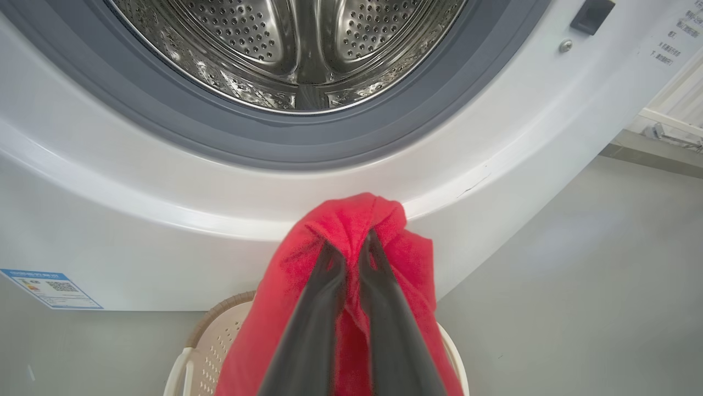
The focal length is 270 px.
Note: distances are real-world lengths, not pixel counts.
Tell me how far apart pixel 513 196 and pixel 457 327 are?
33.5cm

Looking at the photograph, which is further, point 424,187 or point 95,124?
point 424,187

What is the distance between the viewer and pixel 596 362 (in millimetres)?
547

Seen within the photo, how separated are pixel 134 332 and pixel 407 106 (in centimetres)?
48.4

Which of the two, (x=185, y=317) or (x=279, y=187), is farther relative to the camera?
(x=185, y=317)

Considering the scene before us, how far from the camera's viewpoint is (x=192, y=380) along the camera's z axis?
0.861ft

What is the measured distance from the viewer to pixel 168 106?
19.7 cm

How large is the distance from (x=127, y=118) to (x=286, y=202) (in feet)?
0.48

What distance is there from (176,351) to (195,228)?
0.771 feet

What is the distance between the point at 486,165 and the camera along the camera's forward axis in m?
0.26

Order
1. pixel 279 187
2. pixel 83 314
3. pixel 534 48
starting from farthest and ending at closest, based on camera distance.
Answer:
pixel 83 314 → pixel 279 187 → pixel 534 48

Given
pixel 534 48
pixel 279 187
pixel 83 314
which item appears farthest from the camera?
pixel 83 314

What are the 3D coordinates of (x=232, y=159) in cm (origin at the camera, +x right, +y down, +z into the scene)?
(-10.8, -4.9, 23.9)

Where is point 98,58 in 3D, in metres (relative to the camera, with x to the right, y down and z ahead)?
(-0.167, -0.102, 0.165)

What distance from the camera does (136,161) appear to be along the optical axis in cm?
22.4

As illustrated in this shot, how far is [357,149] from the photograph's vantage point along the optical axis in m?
0.25

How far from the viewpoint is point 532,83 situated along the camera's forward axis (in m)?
0.21

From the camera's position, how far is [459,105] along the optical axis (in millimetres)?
226

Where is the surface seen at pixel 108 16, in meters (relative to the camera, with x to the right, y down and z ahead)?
(-0.183, -0.149, 0.187)

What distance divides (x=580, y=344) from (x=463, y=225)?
20.18 inches

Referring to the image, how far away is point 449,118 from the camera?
235 mm

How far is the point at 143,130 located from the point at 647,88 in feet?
1.36
